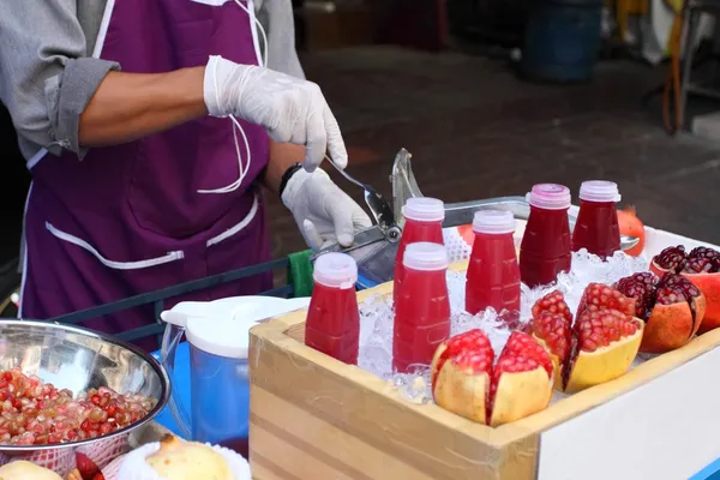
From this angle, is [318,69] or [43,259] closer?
[43,259]

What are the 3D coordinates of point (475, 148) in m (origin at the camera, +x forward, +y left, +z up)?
(6.73, -0.81, 0.64)

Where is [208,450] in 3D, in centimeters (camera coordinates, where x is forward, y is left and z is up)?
(130, 20, -28)

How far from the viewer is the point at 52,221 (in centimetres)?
209

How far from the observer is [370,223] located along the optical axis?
2.05 meters

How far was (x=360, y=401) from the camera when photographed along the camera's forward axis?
45.2 inches

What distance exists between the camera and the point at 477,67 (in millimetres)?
9133

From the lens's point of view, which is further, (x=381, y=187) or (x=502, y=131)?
(x=502, y=131)

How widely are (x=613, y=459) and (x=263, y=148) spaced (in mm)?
1282

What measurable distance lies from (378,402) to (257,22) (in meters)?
1.26

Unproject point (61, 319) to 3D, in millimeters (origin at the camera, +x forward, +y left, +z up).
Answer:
(1614, 499, -133)

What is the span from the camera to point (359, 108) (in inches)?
295

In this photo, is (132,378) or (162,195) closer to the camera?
(132,378)

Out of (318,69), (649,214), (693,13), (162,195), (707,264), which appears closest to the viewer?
(707,264)

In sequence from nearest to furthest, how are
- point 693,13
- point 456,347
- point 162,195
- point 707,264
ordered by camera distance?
point 456,347, point 707,264, point 162,195, point 693,13

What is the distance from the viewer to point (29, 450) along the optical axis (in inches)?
48.3

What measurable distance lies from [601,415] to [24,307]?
4.92 feet

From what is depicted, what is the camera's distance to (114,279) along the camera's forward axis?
2.12 meters

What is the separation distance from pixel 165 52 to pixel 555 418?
127cm

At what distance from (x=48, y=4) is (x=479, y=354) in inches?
43.6

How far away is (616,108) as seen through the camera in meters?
8.05

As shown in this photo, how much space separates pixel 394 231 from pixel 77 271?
29.6 inches

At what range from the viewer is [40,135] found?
1.85 meters
